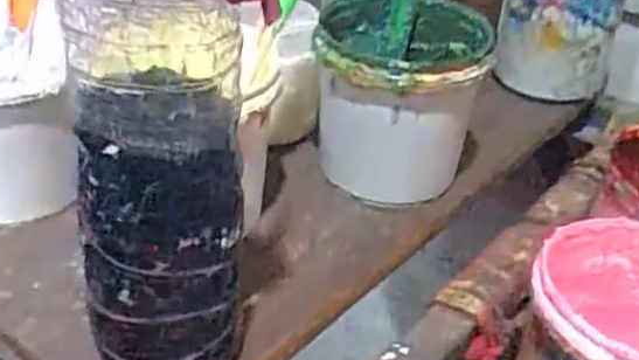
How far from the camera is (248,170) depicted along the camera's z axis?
20.62 inches

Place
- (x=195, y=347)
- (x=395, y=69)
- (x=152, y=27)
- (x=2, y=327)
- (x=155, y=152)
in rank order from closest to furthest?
(x=152, y=27)
(x=155, y=152)
(x=195, y=347)
(x=2, y=327)
(x=395, y=69)

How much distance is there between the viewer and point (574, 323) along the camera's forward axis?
0.45 m

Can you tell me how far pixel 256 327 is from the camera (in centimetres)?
48.9

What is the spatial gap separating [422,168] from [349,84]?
83 millimetres

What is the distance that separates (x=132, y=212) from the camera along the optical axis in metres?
0.36

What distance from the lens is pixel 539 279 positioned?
47.2 centimetres

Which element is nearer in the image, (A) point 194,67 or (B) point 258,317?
(A) point 194,67

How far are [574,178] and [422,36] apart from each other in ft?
0.58

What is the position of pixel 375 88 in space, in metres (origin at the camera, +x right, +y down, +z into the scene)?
(0.038, -0.063, 0.542)

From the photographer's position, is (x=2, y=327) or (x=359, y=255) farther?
(x=359, y=255)

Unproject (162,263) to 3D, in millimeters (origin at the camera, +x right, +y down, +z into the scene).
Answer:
(-74, 39, 373)

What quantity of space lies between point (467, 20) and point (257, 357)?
312 millimetres

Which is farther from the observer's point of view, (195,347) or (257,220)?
(257,220)

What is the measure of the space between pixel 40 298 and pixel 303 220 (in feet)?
0.63

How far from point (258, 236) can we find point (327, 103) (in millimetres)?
110

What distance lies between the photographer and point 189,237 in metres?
0.37

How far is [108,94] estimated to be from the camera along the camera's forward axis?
1.087ft

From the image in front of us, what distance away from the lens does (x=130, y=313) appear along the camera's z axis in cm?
39.7

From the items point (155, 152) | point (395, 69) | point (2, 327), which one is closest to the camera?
point (155, 152)

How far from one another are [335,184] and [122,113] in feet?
0.95

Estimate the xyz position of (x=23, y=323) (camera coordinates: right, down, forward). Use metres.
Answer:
(-0.179, 0.087, 0.479)

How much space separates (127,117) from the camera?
33.7 cm
